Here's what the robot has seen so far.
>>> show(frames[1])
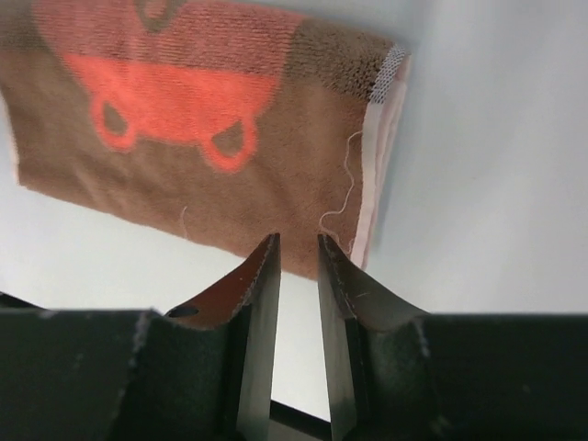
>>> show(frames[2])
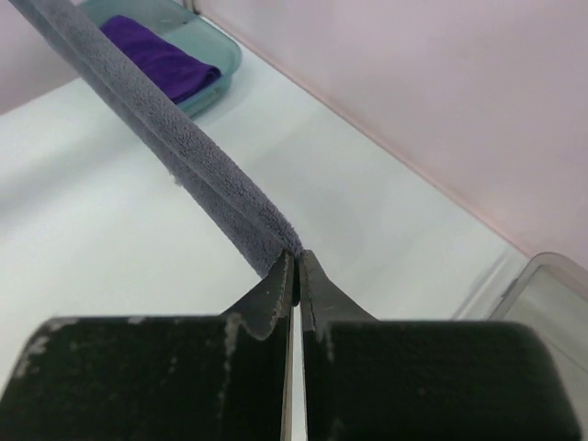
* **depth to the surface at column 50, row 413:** 3.5 cm
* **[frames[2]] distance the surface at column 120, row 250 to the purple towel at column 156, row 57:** 38.3 cm
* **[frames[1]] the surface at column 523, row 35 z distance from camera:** 16.4 cm
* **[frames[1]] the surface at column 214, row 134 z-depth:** 21.3 cm
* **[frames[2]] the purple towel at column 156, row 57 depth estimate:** 68.3 cm
